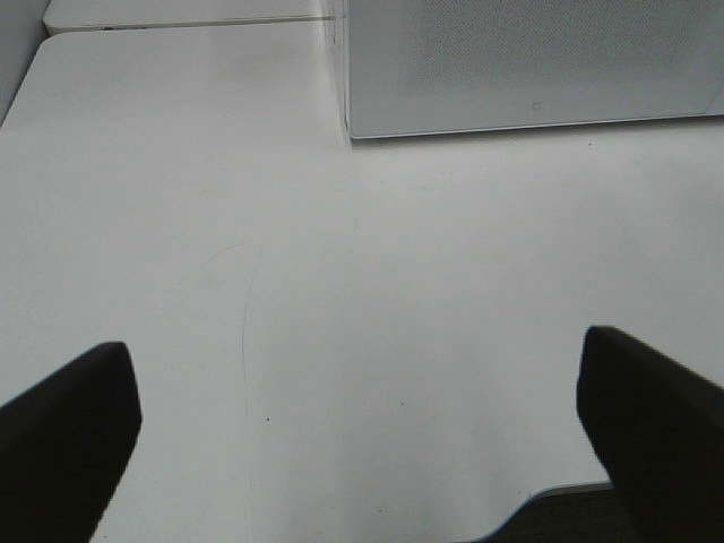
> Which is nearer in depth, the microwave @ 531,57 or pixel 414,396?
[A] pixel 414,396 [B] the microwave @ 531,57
[A]
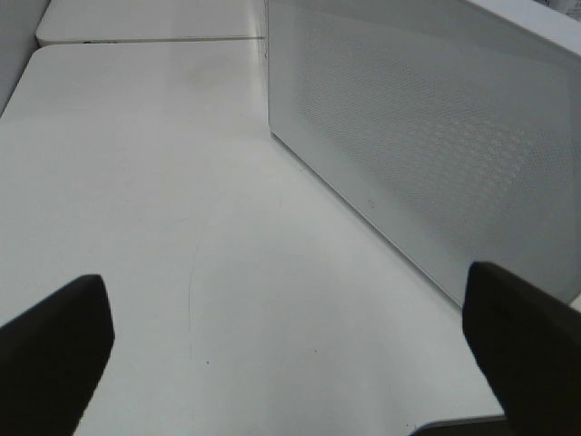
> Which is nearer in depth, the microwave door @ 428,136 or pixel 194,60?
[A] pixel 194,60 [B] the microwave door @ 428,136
[B]
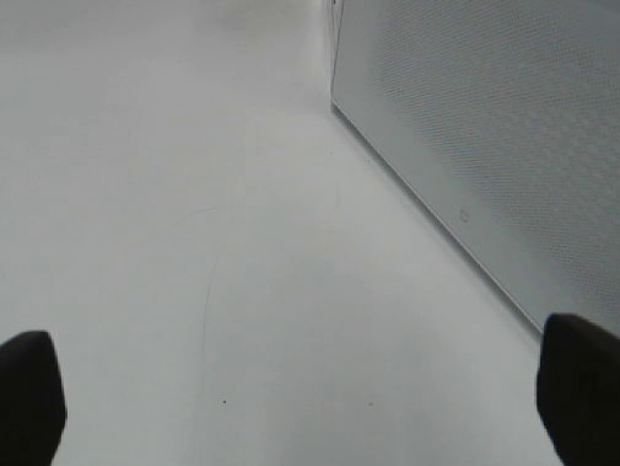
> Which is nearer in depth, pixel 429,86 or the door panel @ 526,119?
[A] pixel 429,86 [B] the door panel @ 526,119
[B]
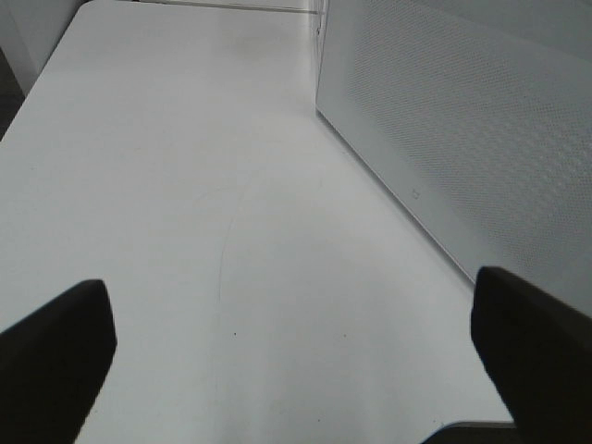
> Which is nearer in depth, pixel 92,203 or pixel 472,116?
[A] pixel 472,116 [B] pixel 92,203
[A]
